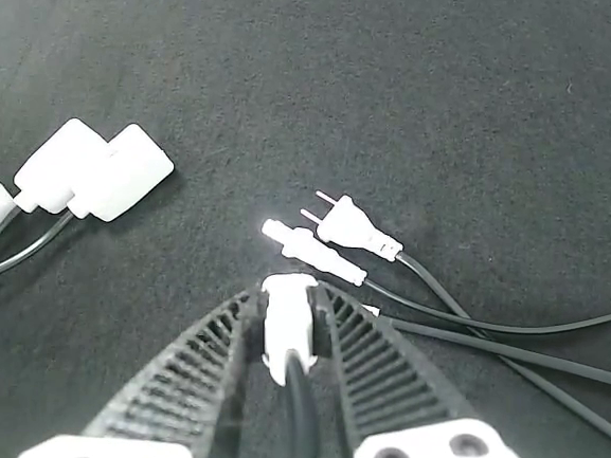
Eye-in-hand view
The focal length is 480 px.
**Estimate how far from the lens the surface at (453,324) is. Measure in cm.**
Approx. 20.9 centimetres

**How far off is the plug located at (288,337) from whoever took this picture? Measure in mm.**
Approx. 117 millimetres

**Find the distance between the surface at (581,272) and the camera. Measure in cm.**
Approx. 20.9 centimetres

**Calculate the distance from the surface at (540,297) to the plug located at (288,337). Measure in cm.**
Approx. 14.1 centimetres

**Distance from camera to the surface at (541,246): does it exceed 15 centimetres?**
Yep

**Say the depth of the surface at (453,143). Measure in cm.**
Approx. 24.2 centimetres

